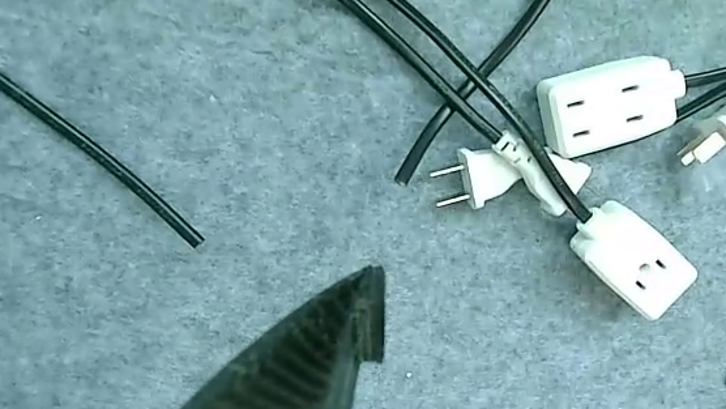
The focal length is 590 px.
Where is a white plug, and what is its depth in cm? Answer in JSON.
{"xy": [602, 106], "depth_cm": 22.5}
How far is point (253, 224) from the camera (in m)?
0.240
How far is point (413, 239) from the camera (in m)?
0.249
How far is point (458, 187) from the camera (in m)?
0.246
